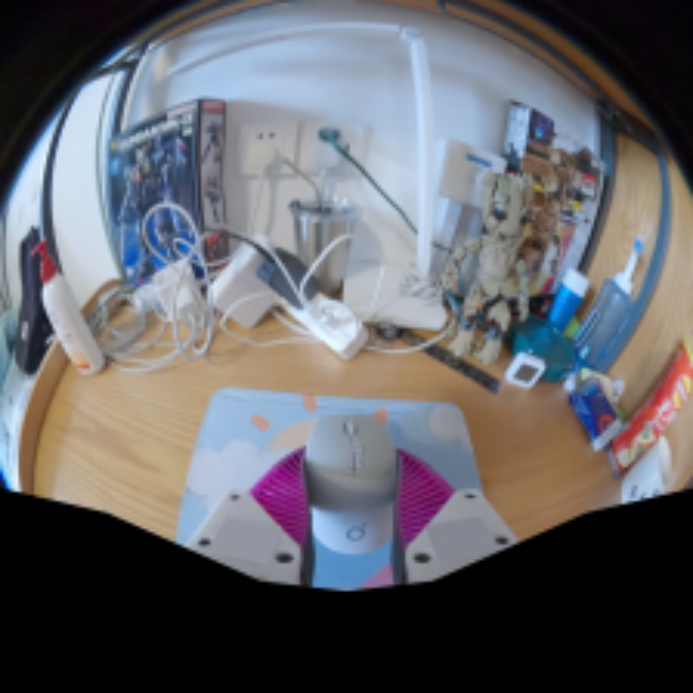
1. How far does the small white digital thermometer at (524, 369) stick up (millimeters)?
I'd say 43 mm.
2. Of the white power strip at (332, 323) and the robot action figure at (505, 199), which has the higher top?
It's the robot action figure.
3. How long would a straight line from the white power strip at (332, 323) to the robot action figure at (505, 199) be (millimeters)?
Estimated: 249 mm.
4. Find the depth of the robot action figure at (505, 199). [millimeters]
Estimated at 236 mm.
